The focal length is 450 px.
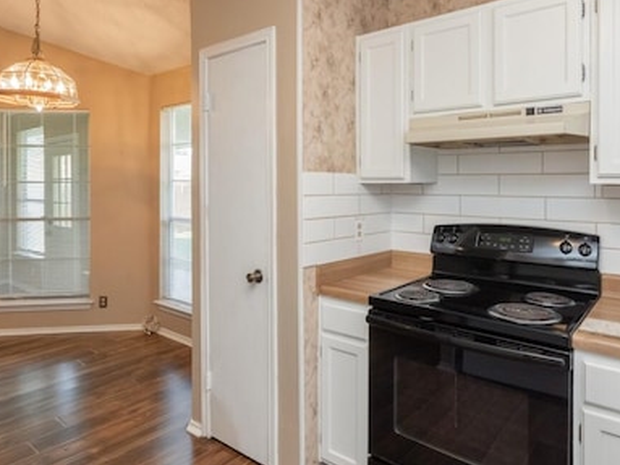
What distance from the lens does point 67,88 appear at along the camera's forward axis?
111 inches

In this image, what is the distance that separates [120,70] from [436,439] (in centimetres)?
420

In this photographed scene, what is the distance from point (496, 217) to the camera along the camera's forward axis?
6.86ft

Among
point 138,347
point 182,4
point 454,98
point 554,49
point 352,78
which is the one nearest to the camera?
point 554,49

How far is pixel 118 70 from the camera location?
4.36 m

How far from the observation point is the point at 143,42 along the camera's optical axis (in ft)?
12.1

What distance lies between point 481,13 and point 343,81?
71 centimetres

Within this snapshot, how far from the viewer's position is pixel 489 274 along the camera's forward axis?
2.06 metres

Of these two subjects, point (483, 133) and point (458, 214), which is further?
point (458, 214)

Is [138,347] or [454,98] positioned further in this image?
[138,347]

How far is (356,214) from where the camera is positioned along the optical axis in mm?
2282

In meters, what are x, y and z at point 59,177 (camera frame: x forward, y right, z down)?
(4.52, -2.38, -0.56)

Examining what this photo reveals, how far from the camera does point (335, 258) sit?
2189 mm

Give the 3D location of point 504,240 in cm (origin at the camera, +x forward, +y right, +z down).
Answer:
(201, 90, 3)

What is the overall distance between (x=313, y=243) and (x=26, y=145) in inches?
147

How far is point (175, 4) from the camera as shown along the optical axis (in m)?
2.96

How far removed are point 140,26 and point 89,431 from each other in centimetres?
275

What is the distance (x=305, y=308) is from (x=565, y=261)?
3.75 ft

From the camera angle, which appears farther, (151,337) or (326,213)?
(151,337)

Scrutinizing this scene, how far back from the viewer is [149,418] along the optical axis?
9.45ft

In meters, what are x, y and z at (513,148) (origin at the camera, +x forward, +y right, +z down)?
(1.99, 0.96, -0.40)

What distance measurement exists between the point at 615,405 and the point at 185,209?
3.68m

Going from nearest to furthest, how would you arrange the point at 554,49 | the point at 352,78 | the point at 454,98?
1. the point at 554,49
2. the point at 454,98
3. the point at 352,78
